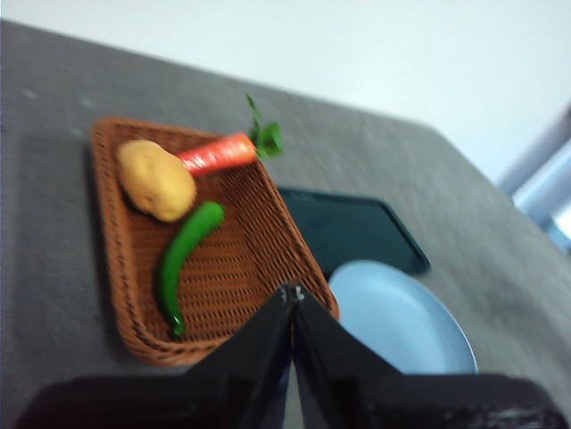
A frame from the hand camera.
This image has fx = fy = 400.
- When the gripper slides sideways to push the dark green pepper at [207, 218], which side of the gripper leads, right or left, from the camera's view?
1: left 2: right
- 1
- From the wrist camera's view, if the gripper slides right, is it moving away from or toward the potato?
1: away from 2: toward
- 1
